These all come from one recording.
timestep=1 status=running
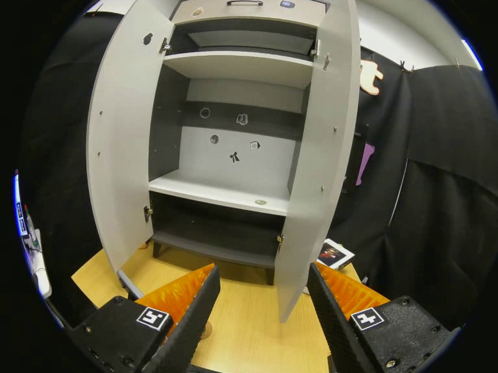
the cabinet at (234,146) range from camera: 79.4 cm
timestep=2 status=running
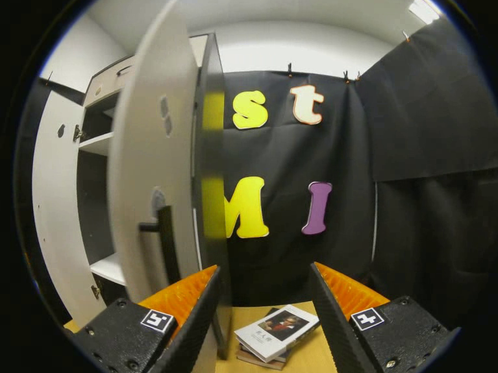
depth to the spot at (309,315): 49.4 cm
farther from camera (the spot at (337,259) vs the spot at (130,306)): the spot at (337,259)
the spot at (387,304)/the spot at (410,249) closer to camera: the spot at (387,304)
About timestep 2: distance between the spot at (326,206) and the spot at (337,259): 36.8 cm
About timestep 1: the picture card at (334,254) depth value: 69.6 cm
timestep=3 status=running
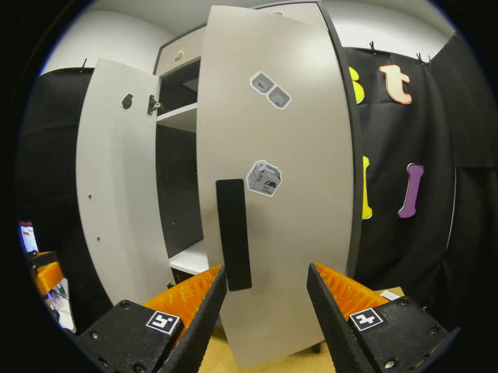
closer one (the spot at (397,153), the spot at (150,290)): the spot at (150,290)
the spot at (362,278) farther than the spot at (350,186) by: 49.8 cm
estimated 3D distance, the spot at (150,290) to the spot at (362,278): 100.9 cm
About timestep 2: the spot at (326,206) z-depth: 96.4 cm
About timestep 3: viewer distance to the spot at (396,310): 5.3 cm
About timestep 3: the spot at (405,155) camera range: 70.3 cm
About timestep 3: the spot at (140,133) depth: 45.0 cm
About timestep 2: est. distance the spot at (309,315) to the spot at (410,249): 68.0 cm
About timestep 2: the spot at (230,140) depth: 95.0 cm
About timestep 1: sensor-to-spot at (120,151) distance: 44.3 cm
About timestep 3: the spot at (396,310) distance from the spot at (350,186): 28.8 cm
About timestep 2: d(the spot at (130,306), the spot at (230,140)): 94.4 cm
